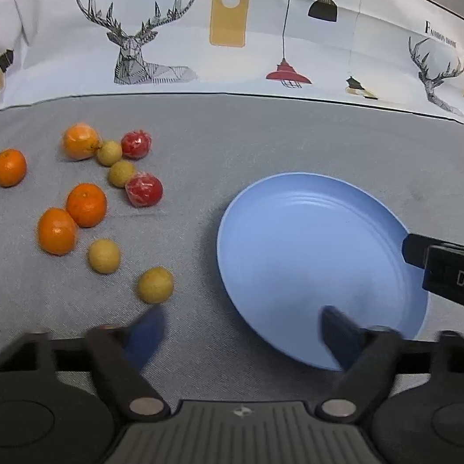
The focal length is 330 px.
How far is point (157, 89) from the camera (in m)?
0.41
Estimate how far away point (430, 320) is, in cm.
27.2
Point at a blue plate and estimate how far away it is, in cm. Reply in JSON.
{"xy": [304, 243], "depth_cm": 30.0}
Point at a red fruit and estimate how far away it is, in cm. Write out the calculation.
Position in the image: (143, 187)
Endpoints: (143, 172), (143, 206)
Size in pixels = 206 - 172 = 34 px
Physical size: about 3.1 cm
Depth = focal length * physical size / size in pixels = 330 * 3.1 / 34 = 30.1 cm
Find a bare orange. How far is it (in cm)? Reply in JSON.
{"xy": [87, 203], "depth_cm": 25.1}
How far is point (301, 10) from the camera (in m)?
0.47
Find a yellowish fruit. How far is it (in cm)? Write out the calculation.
Position in the image: (155, 284)
Endpoints: (136, 285), (173, 285)
Size in pixels = 173 - 136 = 37 px
Physical size: about 2.8 cm
Depth = focal length * physical size / size in pixels = 330 * 2.8 / 37 = 25.0 cm
